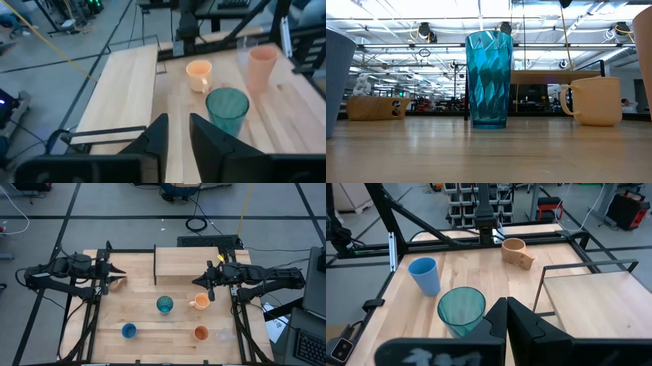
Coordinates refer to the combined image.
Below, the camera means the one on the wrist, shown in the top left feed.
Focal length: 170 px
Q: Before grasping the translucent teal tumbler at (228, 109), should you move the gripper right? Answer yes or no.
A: Yes.
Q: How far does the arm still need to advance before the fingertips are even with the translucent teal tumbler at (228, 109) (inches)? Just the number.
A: 11.1
